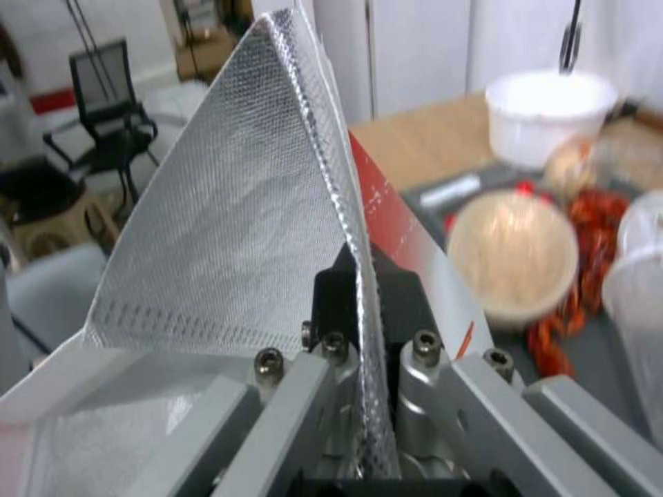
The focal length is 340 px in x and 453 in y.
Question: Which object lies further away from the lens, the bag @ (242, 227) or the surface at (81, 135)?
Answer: That would be the surface at (81, 135).

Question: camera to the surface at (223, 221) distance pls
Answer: I'd estimate 17 centimeters.

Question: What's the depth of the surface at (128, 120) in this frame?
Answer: 217 centimeters, roughly.

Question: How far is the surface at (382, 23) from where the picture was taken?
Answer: Looks like 126 centimeters.

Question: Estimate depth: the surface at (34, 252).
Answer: Maybe 157 centimeters.

